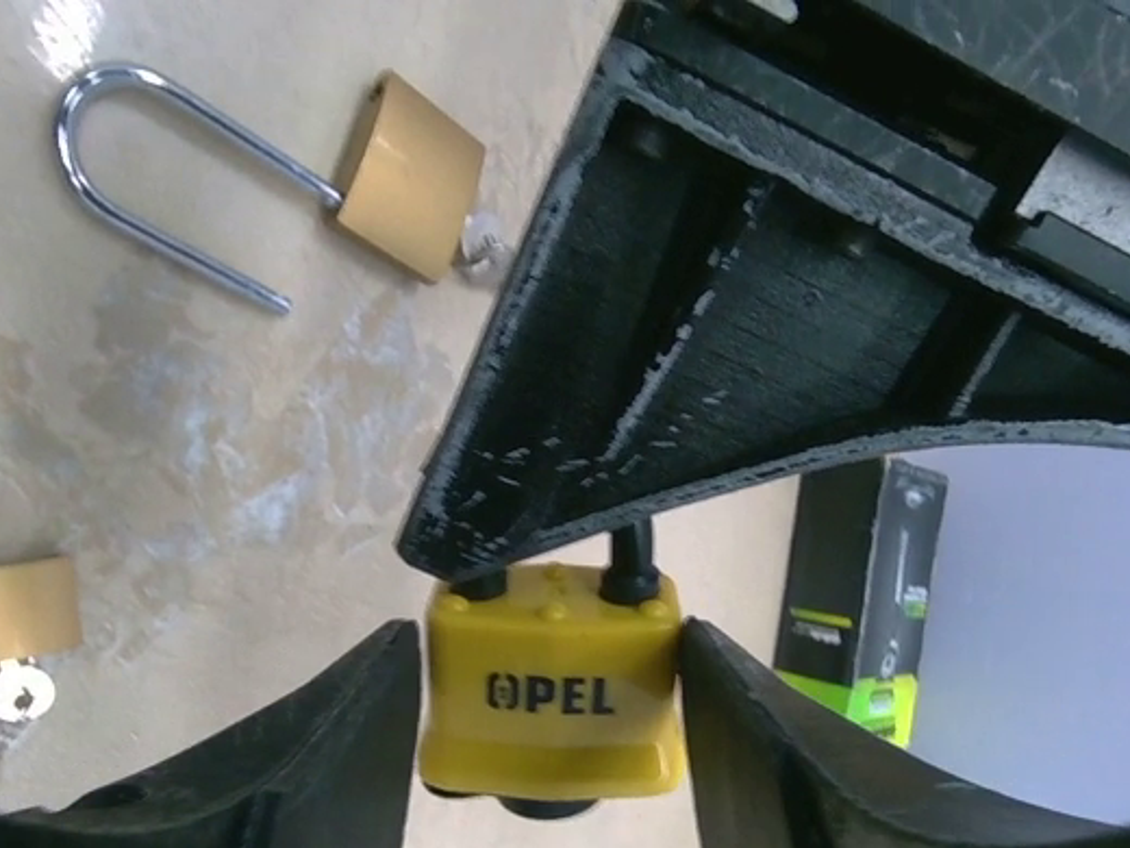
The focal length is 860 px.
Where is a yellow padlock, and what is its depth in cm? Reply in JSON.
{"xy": [555, 662], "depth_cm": 14.2}
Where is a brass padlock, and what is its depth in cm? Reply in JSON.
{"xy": [411, 164], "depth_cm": 29.0}
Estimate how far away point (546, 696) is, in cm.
14.5
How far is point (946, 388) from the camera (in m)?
0.115
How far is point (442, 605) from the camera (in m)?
0.143
